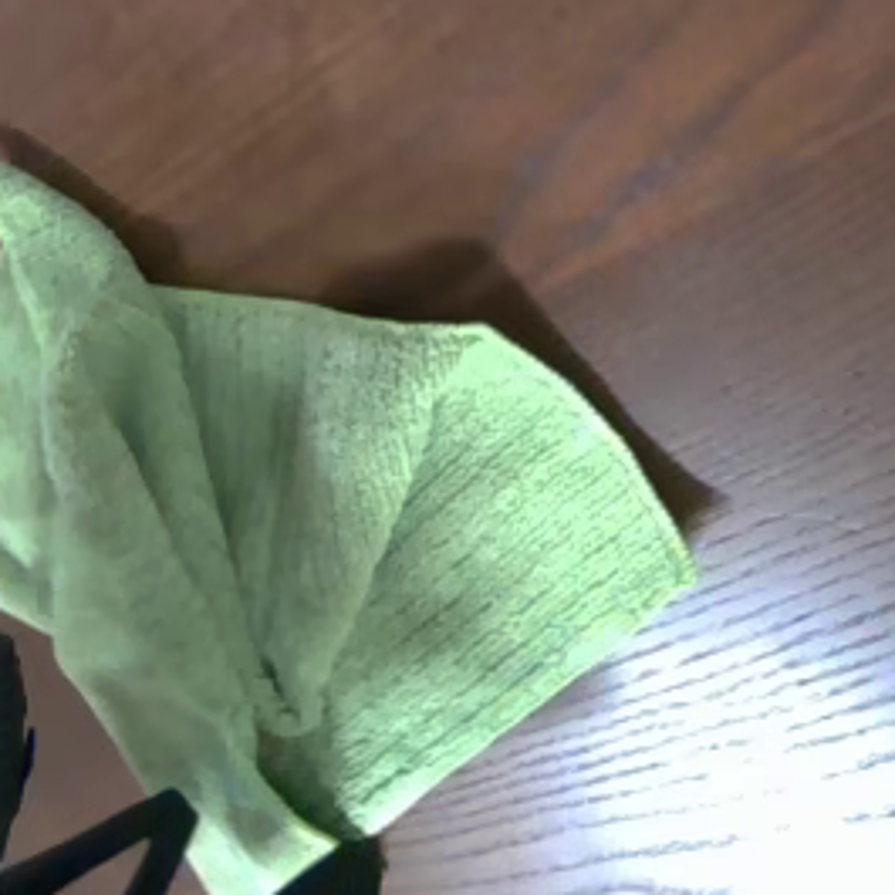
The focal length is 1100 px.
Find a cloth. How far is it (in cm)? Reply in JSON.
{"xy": [319, 528], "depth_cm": 30.9}
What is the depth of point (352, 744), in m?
0.34
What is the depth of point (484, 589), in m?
0.32
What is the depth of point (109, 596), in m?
0.32
